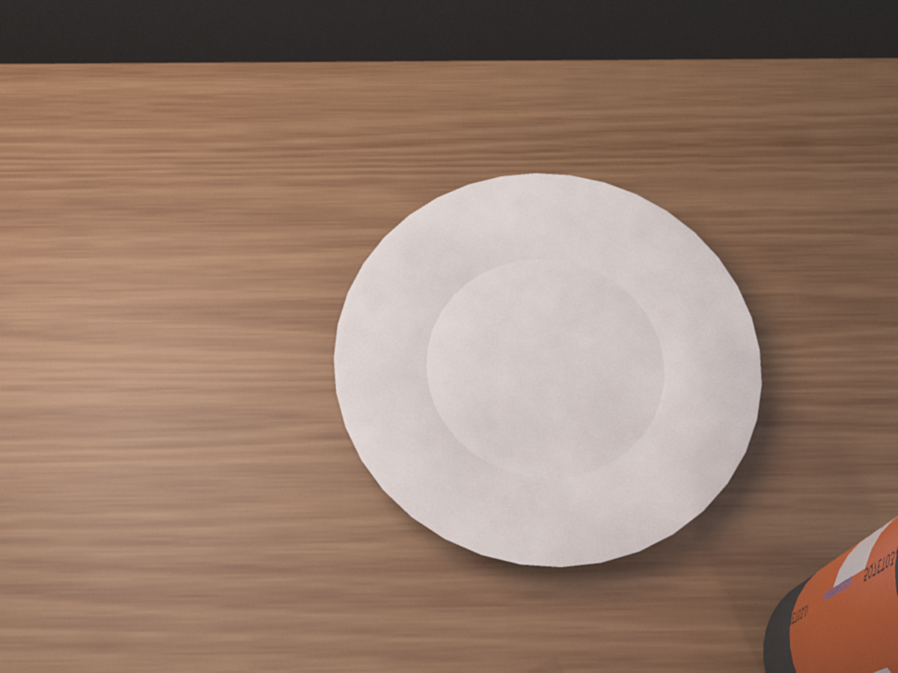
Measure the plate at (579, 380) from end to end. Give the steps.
Real size: about 19.6 cm
Edge pixels: (345, 302), (750, 437)
Apparent size = sqrt((750 - 345)^2 + (437 - 302)^2) = 427 px
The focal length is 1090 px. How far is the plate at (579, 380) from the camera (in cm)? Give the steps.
Distance from the camera = focal length * real size / apparent size = 1090 * 19.6 / 427 = 50.0 cm
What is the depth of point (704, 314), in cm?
52.1
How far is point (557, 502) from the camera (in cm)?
48.6
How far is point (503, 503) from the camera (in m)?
0.484
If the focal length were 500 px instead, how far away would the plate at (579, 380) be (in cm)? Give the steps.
Distance from the camera = focal length * real size / apparent size = 500 * 19.6 / 427 = 23.0 cm
